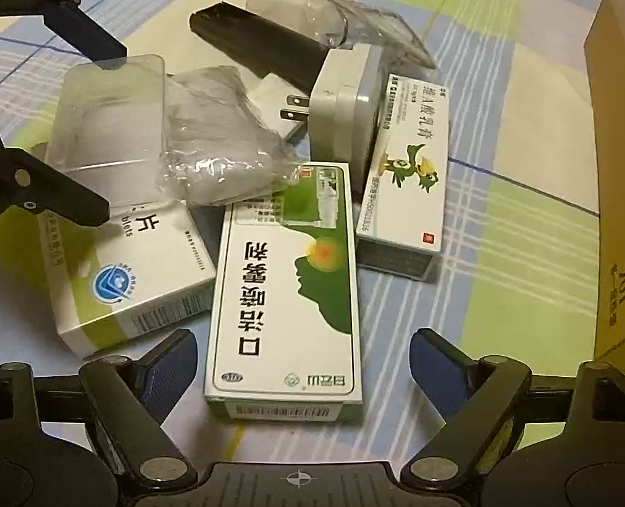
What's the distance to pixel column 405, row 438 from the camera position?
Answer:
17.4 centimeters
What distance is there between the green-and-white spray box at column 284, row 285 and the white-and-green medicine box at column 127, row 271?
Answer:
6.5 centimeters
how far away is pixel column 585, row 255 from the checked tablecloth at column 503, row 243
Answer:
5.4 centimeters
